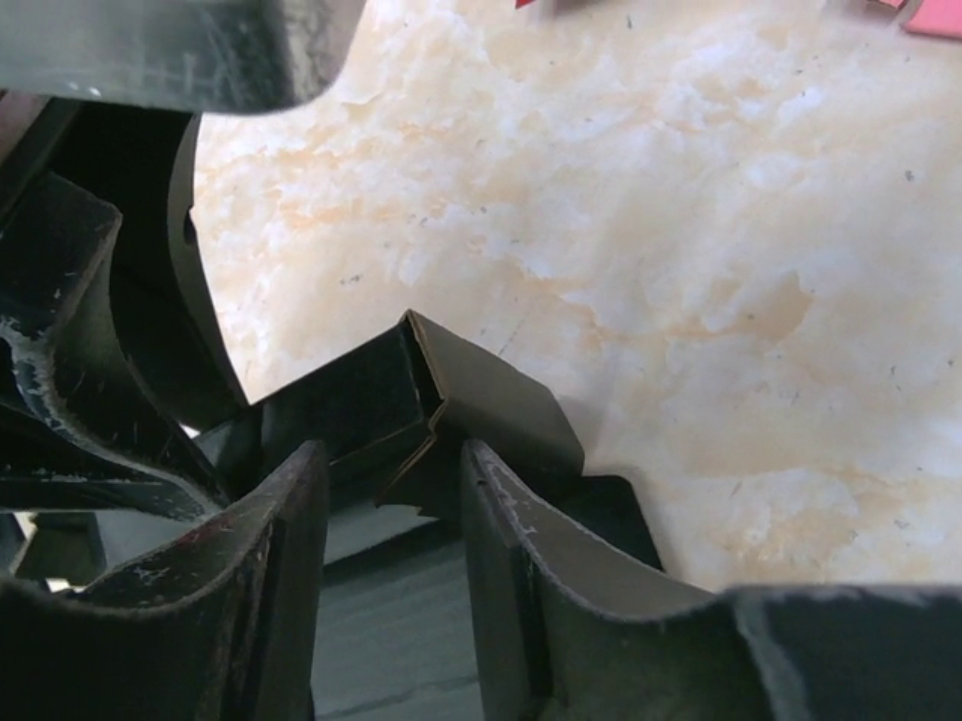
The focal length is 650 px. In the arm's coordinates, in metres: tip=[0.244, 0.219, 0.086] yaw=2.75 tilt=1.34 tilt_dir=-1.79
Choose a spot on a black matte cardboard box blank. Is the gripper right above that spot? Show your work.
Black matte cardboard box blank: at (418, 391)
Where the gripper would land: (394, 454)
Offset right in the picture ≈ 0.012 m
Offset up in the picture ≈ 0.011 m
Picture right, in the arm's axes = (cos(yaw), sin(yaw)) = (cos(2.75), sin(2.75)) = (-0.924, 0.382)
Picture up, in the arm's axes = (-sin(yaw), cos(yaw)) = (-0.382, -0.924)
Move = offset right * picture right + offset up * picture up = 0.012 * (-0.924, 0.382) + 0.011 * (-0.382, -0.924) = (-0.015, -0.006) m
Goal = tip + move = (0.244, 0.219) + (-0.015, -0.006) = (0.229, 0.213) m
Length of the move = sqrt((-0.015)^2 + (-0.006)^2) = 0.016 m
Lined up (within 0.02 m)? 0.016 < 0.02, so yes
